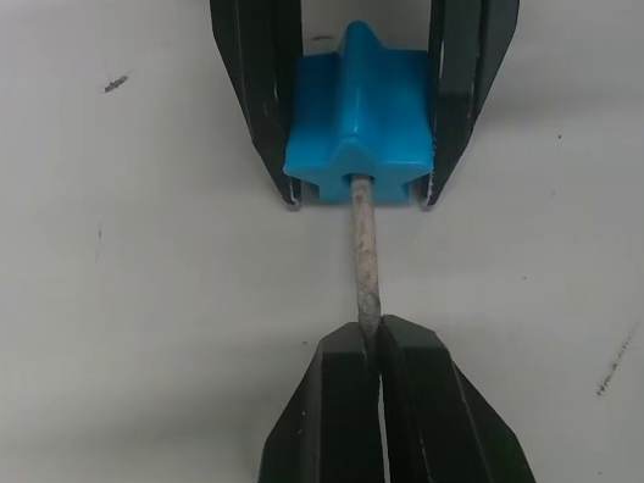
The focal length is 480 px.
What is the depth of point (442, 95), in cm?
9.7
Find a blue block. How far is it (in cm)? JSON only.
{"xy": [360, 121], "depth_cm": 9.9}
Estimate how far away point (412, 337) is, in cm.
8.4
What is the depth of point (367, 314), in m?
0.106
